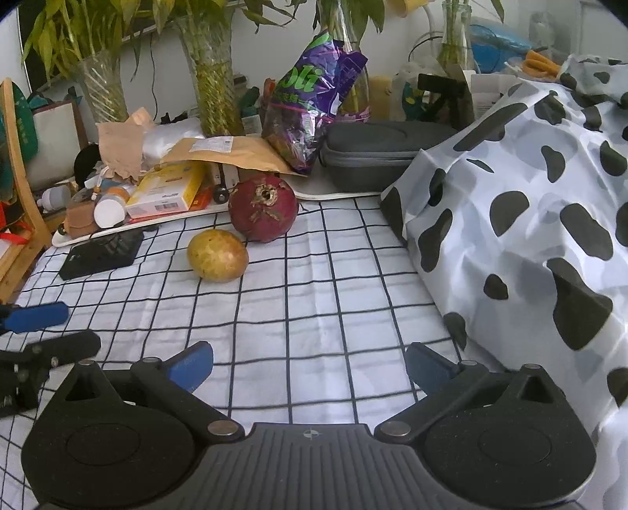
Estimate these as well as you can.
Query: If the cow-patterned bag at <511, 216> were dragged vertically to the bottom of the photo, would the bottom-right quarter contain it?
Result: Yes.
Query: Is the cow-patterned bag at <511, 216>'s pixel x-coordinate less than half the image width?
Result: No.
